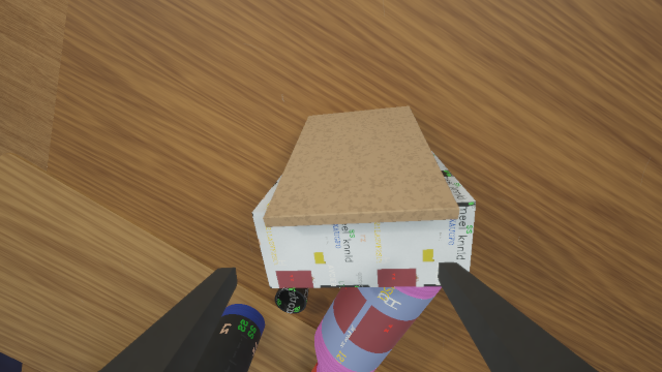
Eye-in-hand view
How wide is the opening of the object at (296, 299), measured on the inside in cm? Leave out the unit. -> 3.0
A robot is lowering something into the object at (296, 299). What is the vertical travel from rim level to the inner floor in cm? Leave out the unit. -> 1.7
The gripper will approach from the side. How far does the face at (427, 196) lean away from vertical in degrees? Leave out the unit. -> 11
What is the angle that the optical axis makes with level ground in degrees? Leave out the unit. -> 67
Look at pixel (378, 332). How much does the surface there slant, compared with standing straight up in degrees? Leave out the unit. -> 89
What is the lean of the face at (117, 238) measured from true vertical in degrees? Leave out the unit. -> 90
